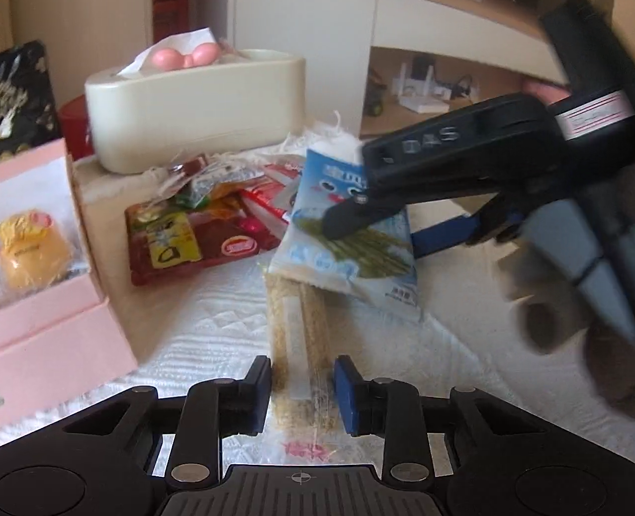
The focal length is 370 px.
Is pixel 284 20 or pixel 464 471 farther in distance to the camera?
pixel 284 20

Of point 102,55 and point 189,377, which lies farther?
point 102,55

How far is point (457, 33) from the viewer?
1.132 meters

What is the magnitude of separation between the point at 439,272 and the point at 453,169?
129 mm

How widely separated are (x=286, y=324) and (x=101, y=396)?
10.4cm

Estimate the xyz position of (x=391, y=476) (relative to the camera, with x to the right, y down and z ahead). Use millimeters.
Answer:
(14, 40, 60)

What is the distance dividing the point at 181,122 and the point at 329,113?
0.850 metres

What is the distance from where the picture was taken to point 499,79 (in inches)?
70.00

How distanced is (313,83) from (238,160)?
811mm

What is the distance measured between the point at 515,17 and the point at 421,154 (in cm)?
190.3

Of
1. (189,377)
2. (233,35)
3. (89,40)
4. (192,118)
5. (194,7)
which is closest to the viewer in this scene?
(189,377)

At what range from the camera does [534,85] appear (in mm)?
1738

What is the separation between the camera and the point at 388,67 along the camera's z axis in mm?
1433

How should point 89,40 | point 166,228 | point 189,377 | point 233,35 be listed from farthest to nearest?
point 233,35, point 89,40, point 166,228, point 189,377

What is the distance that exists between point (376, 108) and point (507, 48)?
27.91 inches

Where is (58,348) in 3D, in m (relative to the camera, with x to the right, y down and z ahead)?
(-0.113, 0.039, 0.131)

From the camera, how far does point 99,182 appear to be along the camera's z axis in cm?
31.9

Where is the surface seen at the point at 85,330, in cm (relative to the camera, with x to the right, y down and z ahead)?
(-10.0, 3.1, 13.7)

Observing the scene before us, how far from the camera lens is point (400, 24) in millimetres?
1012

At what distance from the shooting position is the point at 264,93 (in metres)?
0.354

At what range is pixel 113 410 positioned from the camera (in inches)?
2.99

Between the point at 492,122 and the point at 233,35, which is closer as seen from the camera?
the point at 492,122

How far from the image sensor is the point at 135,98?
287mm
